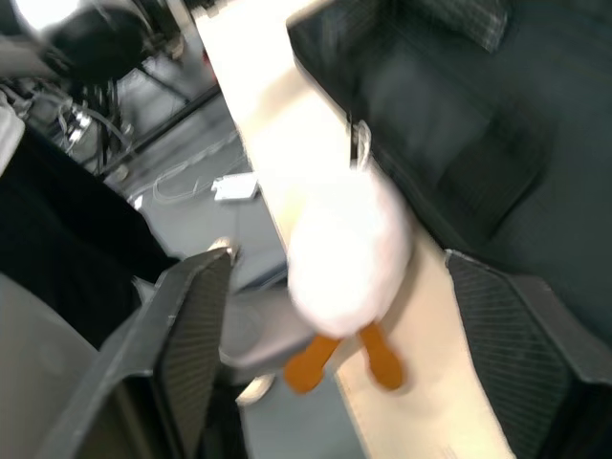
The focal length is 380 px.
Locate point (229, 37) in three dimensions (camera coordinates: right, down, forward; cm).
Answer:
(-8.7, -21.7, 42.4)

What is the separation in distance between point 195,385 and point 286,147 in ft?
0.842

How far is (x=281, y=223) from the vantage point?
0.908ft

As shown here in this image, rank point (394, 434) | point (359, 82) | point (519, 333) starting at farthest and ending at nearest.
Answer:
1. point (359, 82)
2. point (394, 434)
3. point (519, 333)

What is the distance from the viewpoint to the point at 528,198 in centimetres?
18.5

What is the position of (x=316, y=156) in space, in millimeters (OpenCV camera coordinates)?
(8, -55, 288)

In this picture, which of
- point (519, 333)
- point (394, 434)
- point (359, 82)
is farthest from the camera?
point (359, 82)

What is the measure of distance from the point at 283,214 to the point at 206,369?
20.7 centimetres

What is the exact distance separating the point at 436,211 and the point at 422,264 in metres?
0.039

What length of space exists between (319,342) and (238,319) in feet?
0.709

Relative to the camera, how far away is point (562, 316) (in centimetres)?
6.7

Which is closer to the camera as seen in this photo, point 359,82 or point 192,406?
point 192,406

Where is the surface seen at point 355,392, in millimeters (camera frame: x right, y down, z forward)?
(28, 94, 215)

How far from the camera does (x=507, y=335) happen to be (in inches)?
2.92

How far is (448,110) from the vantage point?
0.738ft

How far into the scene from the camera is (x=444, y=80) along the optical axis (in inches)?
9.31

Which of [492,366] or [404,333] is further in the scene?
[404,333]

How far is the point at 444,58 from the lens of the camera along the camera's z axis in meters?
0.246

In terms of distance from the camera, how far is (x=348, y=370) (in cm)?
22.1

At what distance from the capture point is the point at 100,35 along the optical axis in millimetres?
242

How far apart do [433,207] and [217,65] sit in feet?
1.009
